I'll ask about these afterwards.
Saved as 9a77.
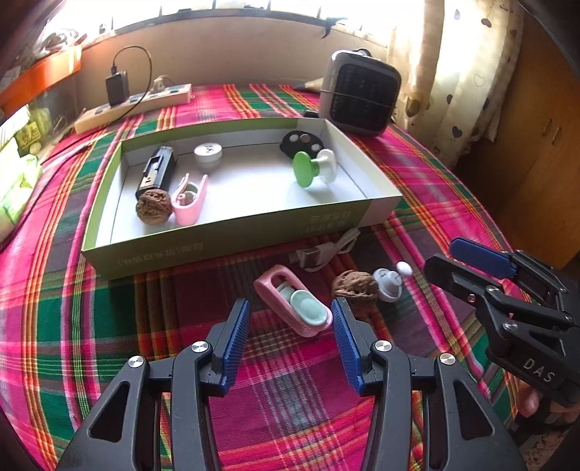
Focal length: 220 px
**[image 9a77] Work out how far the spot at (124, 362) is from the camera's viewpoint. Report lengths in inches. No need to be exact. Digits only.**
4

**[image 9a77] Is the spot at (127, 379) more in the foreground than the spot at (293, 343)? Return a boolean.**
true

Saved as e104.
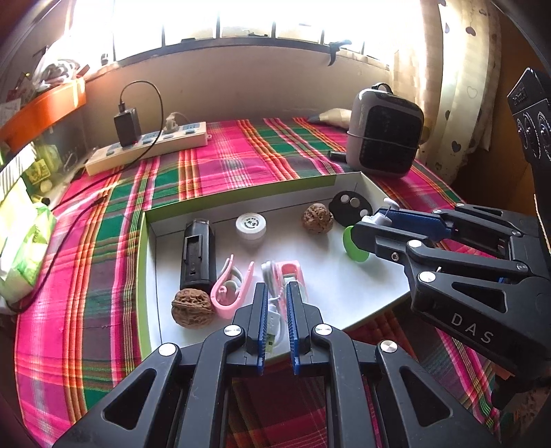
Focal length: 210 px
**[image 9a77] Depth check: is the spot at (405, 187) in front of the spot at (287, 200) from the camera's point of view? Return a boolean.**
false

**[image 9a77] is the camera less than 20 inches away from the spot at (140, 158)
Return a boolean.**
true

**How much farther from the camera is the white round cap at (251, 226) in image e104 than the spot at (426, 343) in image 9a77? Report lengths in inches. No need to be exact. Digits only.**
2

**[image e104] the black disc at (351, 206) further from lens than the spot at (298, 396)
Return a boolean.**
true

